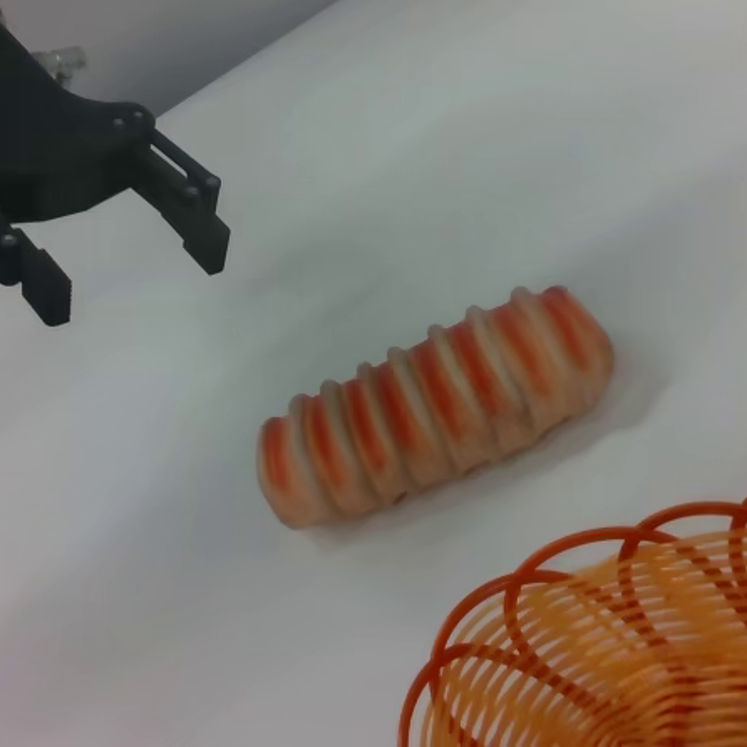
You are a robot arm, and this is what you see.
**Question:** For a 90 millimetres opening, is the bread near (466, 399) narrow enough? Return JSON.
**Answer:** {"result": true}

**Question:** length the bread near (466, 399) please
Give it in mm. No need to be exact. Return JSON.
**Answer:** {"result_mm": 145}

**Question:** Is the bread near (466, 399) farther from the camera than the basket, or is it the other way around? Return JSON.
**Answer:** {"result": "bread"}

